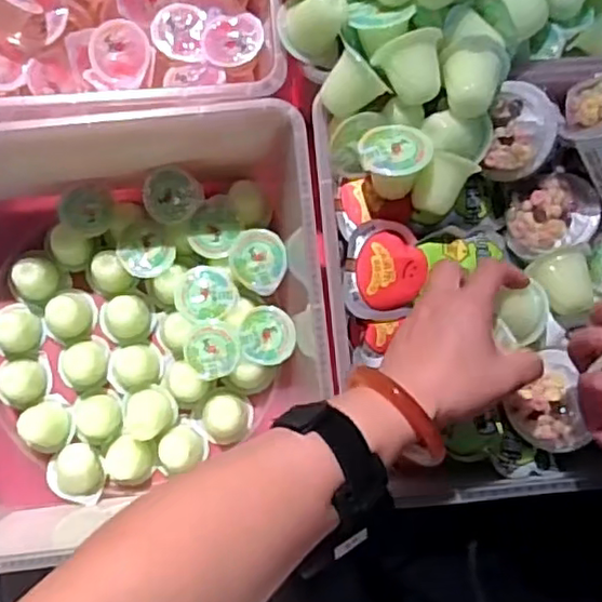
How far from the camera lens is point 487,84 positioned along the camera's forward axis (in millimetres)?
448

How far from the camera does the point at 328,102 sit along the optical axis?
465 mm

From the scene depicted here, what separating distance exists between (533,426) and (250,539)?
249 millimetres

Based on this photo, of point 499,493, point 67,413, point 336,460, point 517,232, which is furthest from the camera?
point 67,413

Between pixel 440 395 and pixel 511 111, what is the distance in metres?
0.219

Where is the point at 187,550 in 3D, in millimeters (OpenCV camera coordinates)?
(-49, 107, 284)

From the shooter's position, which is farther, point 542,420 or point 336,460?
point 542,420

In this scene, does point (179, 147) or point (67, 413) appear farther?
point (67, 413)

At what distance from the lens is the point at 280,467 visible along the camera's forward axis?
1.057 feet

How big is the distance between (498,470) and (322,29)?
1.079 feet

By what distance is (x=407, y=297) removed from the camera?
0.471 m

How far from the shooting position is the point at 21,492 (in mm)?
559

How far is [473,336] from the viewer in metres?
0.406

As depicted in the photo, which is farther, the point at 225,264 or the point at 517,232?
the point at 225,264

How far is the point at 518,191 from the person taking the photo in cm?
51.5

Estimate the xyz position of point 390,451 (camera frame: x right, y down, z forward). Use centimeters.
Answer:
(4.7, 7.9, 35.4)

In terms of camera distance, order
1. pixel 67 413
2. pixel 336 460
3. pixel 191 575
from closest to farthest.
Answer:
pixel 191 575 → pixel 336 460 → pixel 67 413

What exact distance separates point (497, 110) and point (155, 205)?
0.891 feet

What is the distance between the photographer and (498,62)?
45.5 cm

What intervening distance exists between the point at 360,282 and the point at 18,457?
33.7cm

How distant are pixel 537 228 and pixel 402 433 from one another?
219mm

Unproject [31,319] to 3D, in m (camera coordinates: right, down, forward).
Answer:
(-0.231, 0.016, 0.561)

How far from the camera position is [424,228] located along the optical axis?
49.5 cm
